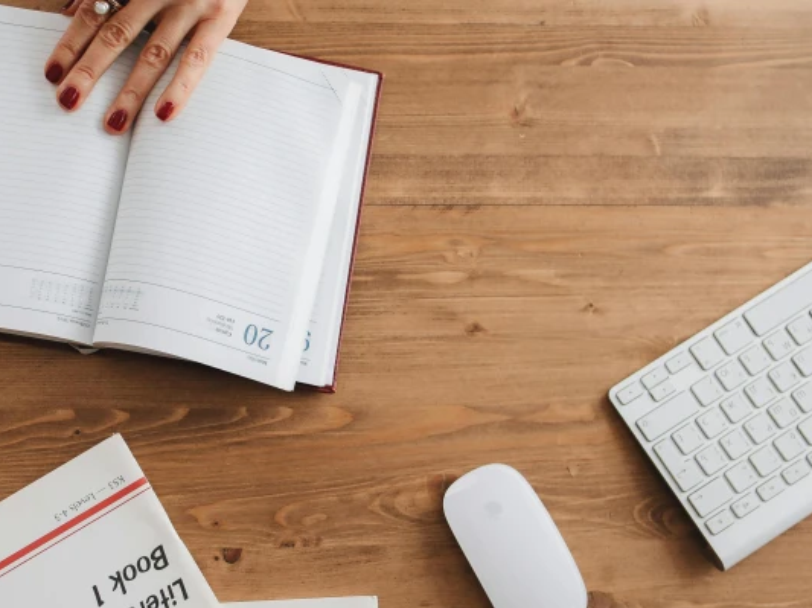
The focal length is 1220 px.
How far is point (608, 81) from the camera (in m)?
0.80
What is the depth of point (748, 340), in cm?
76.6
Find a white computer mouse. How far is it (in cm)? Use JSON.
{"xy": [517, 553], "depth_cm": 73.2}
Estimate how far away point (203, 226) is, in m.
0.74
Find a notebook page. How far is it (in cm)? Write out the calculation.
Position in the image: (229, 218)
Edges: (186, 358), (278, 54)
Span in the image = sqrt((278 - 186)^2 + (358 - 54)^2) = 318 px
True span: about 19.3 cm
Distance = focal length * true span / span in the image = 1220 * 19.3 / 318 = 74.0 cm
